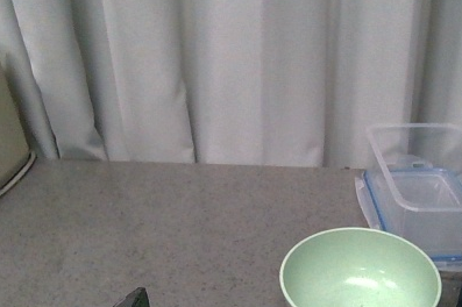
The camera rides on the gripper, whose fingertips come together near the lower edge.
Query: From the fingertips, how far forward (along the gripper axis) is the green bowl at pixel (361, 287)? (Unit: mm)
Result: 269
Query: Which direction and how far sideways to align the fingertips with the green bowl at pixel (361, 287)? (Unit: mm)
Result: right: 57
